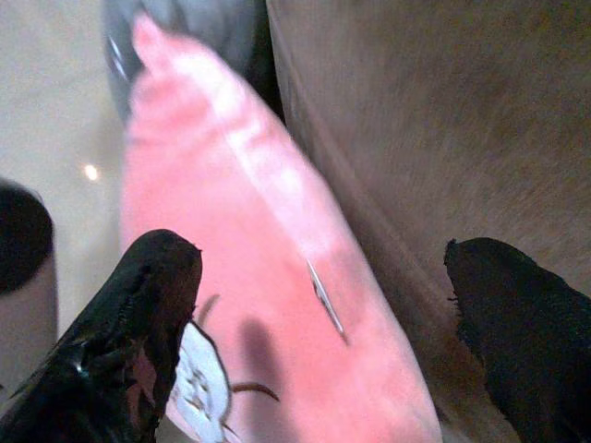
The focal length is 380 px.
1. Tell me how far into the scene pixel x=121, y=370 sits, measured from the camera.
About 6.0 centimeters
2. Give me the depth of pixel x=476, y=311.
About 9.1 centimeters
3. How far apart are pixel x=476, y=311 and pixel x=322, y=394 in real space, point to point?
About 8.8 centimeters
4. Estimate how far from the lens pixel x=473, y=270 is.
About 9.2 centimeters
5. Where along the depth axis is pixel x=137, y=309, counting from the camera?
About 6.6 centimeters
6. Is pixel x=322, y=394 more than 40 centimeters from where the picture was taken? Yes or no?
No
